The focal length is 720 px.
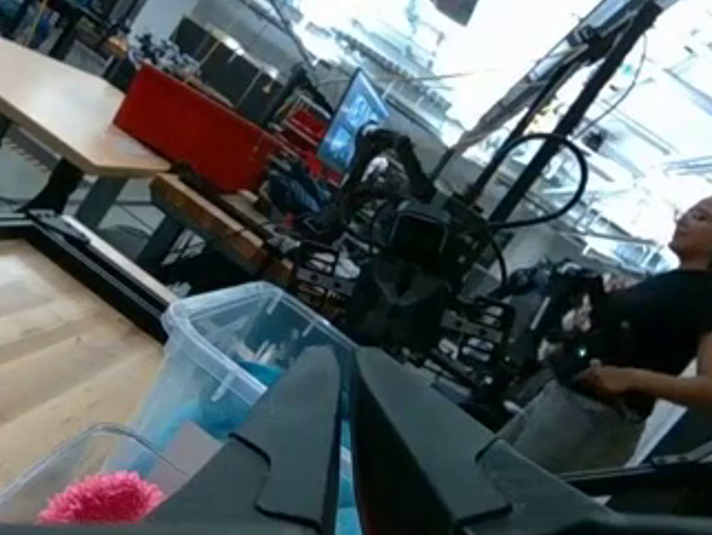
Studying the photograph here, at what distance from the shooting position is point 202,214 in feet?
5.845

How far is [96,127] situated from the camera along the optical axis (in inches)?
71.14

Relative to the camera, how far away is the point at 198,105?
2.063 m

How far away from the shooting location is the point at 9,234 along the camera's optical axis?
72.0cm

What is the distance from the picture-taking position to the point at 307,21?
5.182 meters

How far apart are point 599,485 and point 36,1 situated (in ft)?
16.318

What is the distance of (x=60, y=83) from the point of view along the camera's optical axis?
2106 millimetres

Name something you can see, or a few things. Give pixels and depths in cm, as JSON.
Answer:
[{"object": "pink towel", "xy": [98, 498], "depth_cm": 22.5}]

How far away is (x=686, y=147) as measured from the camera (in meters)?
5.057

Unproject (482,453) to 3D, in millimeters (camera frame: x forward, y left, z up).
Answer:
(73, -12, -18)

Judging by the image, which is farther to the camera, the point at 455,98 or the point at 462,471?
the point at 455,98

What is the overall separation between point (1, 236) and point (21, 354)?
0.221m

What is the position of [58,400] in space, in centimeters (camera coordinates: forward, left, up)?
(51.8, 22.2, -9.9)

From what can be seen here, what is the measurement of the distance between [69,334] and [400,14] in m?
4.915

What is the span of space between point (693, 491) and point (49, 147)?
123.4 cm

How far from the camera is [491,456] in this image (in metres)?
0.073

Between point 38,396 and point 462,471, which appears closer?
point 462,471

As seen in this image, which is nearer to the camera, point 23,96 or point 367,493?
point 367,493
